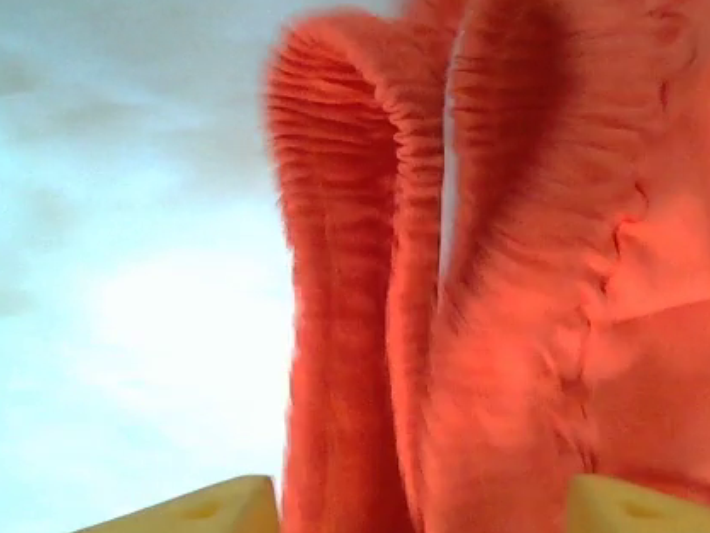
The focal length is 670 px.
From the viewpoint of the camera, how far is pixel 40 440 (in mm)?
265

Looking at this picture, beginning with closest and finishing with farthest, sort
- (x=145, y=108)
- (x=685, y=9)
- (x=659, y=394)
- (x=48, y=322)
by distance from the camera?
(x=685, y=9)
(x=659, y=394)
(x=145, y=108)
(x=48, y=322)

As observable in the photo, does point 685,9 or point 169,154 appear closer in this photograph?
point 685,9

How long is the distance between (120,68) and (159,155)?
29 mm

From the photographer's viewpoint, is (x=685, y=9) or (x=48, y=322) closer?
(x=685, y=9)

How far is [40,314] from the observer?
0.815 ft

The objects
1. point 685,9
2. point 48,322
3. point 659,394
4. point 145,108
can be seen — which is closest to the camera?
point 685,9

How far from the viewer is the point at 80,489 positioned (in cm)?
27.0

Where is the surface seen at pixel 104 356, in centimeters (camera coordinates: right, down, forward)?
(-9.0, 3.2, 25.1)

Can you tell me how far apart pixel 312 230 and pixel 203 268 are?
0.067 m

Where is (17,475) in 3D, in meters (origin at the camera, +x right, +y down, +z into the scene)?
(-0.130, 0.081, 0.271)

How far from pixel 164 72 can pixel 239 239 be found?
5.8 cm

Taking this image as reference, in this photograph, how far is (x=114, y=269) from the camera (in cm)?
24.0

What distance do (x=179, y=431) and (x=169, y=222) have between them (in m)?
0.080

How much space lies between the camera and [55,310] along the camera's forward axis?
9.75 inches

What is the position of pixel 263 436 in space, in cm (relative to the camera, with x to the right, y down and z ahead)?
(-3.4, 6.3, 25.3)

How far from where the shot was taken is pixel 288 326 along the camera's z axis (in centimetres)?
23.9

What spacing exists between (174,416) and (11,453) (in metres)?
0.068

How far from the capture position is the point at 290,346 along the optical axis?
9.48 inches

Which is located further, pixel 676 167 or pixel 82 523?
pixel 82 523

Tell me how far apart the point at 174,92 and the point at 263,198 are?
4.3 centimetres

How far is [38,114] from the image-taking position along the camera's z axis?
8.92 inches

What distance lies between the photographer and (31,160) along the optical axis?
232mm
